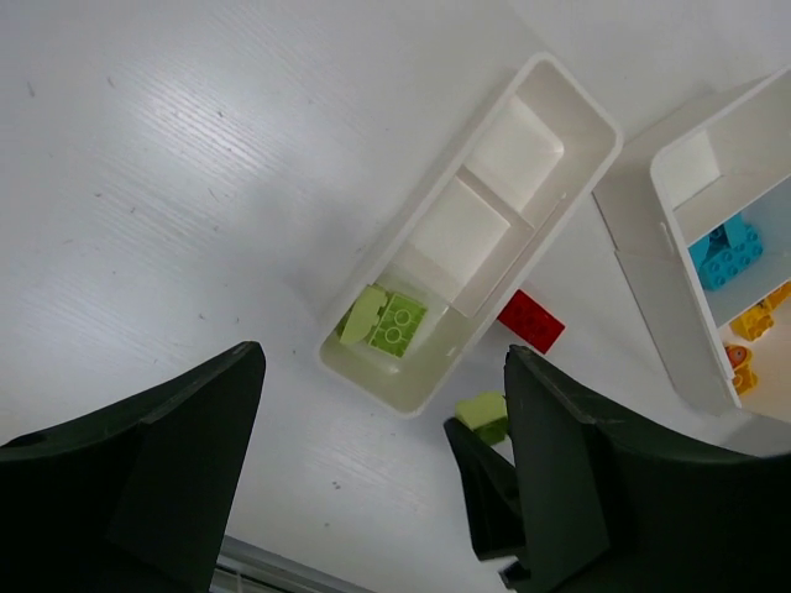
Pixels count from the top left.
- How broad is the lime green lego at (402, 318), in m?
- Looks like 0.032 metres.
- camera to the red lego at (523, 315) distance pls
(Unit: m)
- It's 0.414 metres away.
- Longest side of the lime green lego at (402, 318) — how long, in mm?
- It's about 46 millimetres long.
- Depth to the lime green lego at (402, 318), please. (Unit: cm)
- About 38.4 centimetres.
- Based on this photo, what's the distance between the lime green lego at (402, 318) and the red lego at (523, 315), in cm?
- approx 10.8 centimetres
